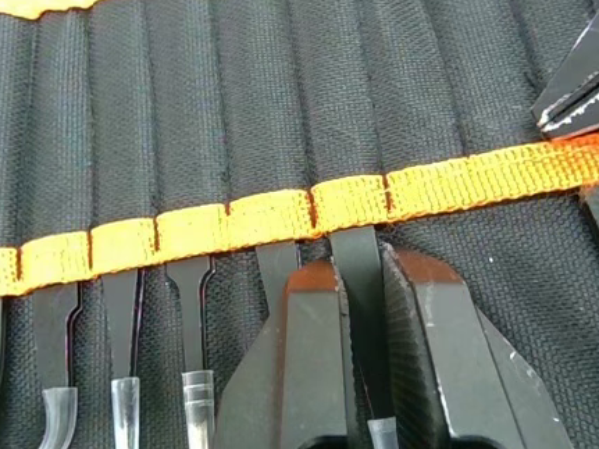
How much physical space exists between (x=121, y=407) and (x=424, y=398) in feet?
0.20

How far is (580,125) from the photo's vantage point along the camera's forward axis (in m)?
0.09

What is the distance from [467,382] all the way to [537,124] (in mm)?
58

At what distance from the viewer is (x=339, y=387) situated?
63 mm

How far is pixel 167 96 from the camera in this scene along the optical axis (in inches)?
4.71

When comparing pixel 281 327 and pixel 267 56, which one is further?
pixel 267 56

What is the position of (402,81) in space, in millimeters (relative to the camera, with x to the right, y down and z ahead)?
(21, -29, 109)

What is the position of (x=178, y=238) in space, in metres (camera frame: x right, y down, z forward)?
(-0.024, 0.003, 0.109)

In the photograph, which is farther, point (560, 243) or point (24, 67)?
point (24, 67)

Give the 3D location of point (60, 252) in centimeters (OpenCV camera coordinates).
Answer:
(-4.8, 0.6, 11.2)

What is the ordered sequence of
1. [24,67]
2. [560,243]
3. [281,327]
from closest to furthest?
[281,327] < [560,243] < [24,67]

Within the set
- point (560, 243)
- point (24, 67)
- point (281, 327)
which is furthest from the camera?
point (24, 67)

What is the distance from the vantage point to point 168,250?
0.11 metres

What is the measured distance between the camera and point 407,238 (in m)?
0.10

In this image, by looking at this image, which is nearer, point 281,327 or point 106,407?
point 281,327

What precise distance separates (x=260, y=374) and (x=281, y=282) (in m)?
0.04

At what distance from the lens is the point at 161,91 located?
0.12m

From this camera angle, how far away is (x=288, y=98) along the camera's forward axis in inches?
4.47

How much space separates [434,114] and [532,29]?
27 mm

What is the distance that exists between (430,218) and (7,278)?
0.09 meters

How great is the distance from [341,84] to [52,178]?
0.210ft

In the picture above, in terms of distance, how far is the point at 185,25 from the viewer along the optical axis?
0.12 meters

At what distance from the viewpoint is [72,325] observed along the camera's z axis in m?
0.11
